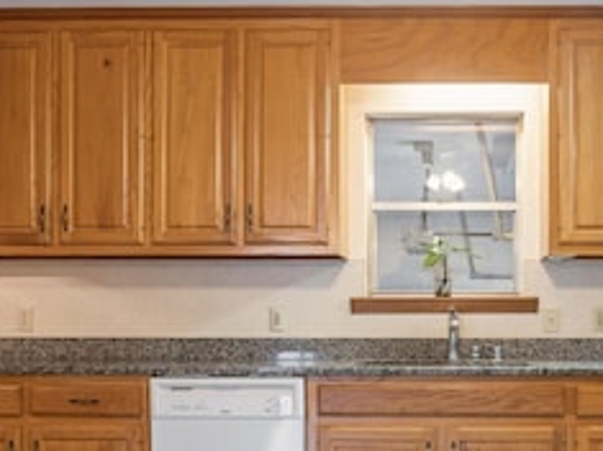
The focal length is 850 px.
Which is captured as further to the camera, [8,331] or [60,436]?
[8,331]

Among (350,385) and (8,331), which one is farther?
(8,331)

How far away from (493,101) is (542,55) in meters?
0.31

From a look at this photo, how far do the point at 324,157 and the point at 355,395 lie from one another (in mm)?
1049

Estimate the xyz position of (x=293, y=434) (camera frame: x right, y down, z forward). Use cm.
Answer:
(-3, 84, 341)

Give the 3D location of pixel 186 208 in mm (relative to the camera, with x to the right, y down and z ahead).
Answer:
(-479, -57, 3854)

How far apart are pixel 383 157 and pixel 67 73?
4.63 ft

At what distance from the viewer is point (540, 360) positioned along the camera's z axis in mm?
3781

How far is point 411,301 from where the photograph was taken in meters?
3.92

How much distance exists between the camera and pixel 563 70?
3666mm

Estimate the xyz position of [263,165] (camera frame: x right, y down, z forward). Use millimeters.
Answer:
(-148, -247, 3824)

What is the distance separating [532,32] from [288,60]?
1.06 metres

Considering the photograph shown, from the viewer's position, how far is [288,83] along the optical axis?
3851mm

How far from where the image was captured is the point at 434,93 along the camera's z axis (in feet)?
13.0

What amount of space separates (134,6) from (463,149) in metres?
1.56

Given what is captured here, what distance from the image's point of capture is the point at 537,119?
390cm

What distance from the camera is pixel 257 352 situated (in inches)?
159

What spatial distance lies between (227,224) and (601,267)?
67.2 inches

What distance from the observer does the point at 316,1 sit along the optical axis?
382cm

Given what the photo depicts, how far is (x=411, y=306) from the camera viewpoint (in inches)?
154
